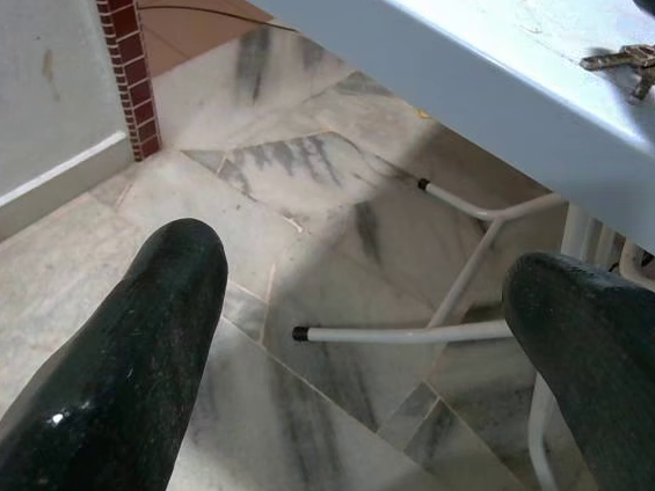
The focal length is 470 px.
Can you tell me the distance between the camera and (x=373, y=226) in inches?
40.05

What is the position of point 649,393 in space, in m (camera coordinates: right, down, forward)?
(0.043, 0.020, 0.062)

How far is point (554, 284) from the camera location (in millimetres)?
84

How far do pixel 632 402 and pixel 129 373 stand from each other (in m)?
0.068

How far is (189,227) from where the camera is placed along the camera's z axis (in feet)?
0.313

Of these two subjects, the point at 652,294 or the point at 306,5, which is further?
the point at 306,5

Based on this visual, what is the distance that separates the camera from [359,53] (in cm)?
22.4

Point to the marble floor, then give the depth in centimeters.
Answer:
[315, 188], 104.5 centimeters

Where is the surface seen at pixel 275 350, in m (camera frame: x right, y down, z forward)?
(-0.094, 0.188, 0.855)

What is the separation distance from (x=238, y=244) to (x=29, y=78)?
43.8 centimetres

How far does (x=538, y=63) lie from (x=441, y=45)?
0.041 meters

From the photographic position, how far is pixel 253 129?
1105 mm

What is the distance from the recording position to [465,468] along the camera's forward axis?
81.4cm

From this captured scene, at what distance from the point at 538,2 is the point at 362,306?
2.410 ft

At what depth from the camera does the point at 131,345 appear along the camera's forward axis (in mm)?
63

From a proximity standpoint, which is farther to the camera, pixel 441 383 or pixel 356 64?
pixel 441 383

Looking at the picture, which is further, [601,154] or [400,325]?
[400,325]

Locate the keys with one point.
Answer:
(647, 60)

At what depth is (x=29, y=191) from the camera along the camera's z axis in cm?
85.2
